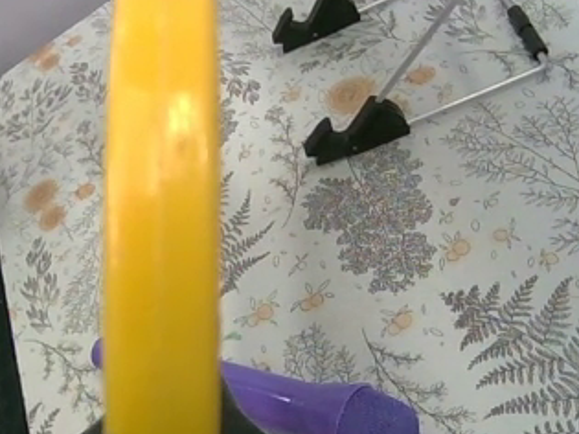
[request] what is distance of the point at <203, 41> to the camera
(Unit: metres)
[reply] That's 0.064 metres.
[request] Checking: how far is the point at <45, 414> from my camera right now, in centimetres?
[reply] Roughly 50.6 centimetres.
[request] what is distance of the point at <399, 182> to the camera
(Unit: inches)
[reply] 20.4 inches from the camera.
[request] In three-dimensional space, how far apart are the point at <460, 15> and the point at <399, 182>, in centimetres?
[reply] Looks like 16.6 centimetres.
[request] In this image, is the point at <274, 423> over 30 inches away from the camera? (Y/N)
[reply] N
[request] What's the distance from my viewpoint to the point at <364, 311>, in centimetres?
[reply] Estimated at 46.5 centimetres.
